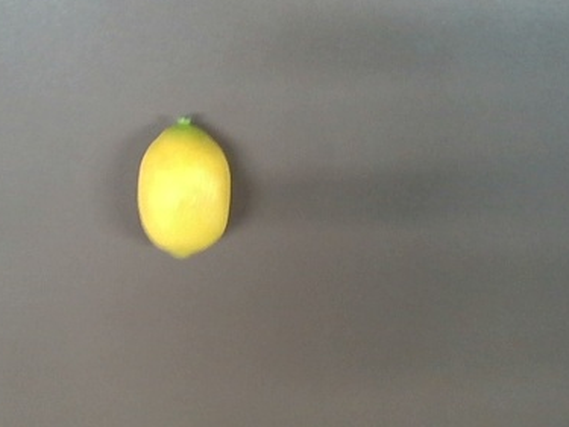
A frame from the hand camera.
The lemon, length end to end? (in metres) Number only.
0.094
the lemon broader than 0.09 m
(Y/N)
N
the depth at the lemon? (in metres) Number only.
0.376
